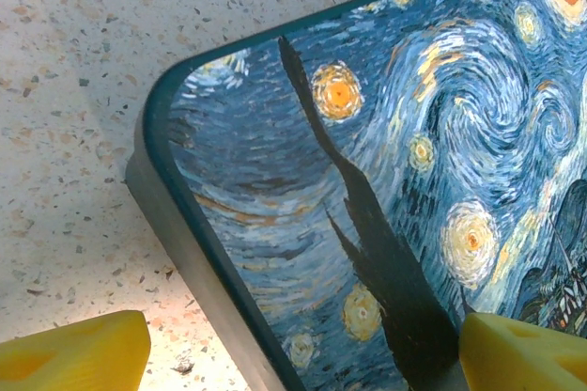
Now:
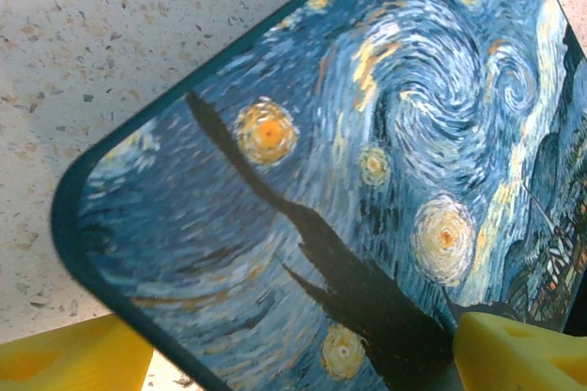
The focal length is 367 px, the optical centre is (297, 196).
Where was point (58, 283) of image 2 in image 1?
[55, 270]
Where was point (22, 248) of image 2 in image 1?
[17, 235]
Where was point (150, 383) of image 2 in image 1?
[148, 371]
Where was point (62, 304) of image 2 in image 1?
[59, 292]
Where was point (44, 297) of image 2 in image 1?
[41, 284]
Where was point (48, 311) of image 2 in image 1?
[45, 299]
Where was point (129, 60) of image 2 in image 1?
[125, 44]
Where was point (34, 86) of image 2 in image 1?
[28, 69]
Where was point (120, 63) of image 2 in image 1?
[117, 47]
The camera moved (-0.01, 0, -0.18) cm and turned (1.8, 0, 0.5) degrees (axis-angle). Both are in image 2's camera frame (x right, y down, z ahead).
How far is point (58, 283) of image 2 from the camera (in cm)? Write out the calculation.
Same point in image 1: (55, 270)
Lens distortion: small
Corrected for the turn = (55, 270) rotated by (-1.8, 0, -0.5) degrees = (54, 284)
Disparity in x = 54 − 58 = -4 px, too small to triangulate
Depth by eye ≈ 11.4 cm
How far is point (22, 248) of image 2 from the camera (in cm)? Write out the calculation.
Same point in image 1: (17, 235)
Lens distortion: small
Corrected for the turn = (17, 235) rotated by (-1.8, 0, -0.5) degrees = (16, 249)
Disparity in x = 16 − 22 = -6 px, too small to triangulate
Depth by eye ≈ 11.0 cm
